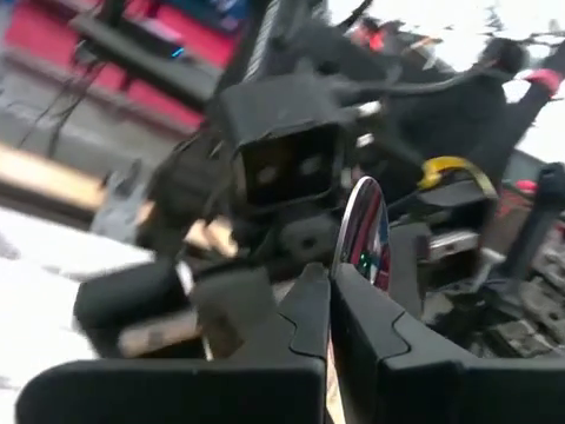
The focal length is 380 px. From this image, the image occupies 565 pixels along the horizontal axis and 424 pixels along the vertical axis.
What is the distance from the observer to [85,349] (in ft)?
1.05

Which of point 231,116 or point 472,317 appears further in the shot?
point 472,317

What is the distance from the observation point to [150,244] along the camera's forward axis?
47.2 cm

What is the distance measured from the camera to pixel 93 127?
88.04 inches

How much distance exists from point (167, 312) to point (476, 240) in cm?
14.9

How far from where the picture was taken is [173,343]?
0.534ft

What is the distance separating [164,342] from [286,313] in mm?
106

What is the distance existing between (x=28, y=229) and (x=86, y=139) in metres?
2.03

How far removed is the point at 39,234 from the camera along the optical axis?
0.38 m

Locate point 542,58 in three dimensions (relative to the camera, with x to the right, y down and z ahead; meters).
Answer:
(0.342, -0.202, 0.487)

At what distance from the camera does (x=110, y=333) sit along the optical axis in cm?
15.3

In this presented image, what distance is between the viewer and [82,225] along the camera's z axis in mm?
474

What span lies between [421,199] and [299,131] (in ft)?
0.23

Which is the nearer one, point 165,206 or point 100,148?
point 165,206

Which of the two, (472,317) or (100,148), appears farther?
(100,148)

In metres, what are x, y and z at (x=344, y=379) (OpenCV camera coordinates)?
(0.014, 0.037, 0.084)

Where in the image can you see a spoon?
(364,231)

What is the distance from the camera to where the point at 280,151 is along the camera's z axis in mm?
156
